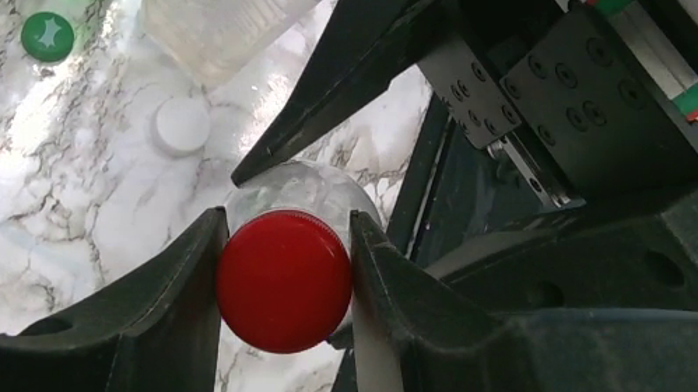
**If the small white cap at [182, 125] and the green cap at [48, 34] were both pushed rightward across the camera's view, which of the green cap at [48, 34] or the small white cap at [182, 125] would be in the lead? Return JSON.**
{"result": "the small white cap"}

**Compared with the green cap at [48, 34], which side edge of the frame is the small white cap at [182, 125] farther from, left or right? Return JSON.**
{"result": "left"}

